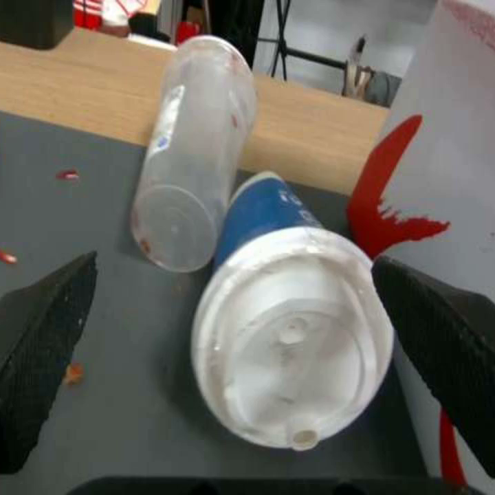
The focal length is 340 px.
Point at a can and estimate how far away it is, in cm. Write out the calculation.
Pixel: (294, 334)
Edge pixels: (205, 289), (392, 349)
Span in pixels = √((392 − 205)² + (349 − 289)²) = 196 px
Real span ≈ 8.1 cm
Depth = focal length × real span ÷ span in pixels = 340 × 8.1 ÷ 196 = 14.1 cm
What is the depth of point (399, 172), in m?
0.221
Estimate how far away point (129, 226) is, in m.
0.258
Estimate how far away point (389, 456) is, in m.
0.182
